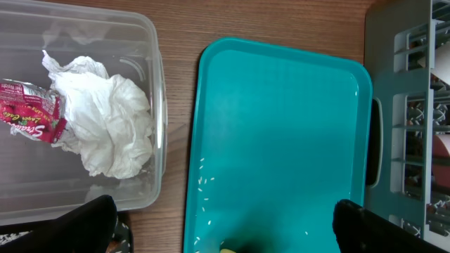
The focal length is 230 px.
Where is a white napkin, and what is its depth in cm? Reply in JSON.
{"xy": [112, 126], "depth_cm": 27.5}
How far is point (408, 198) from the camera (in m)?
0.330
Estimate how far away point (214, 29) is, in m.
0.343
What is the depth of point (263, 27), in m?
0.364
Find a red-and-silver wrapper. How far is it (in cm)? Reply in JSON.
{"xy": [31, 115], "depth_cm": 25.1}
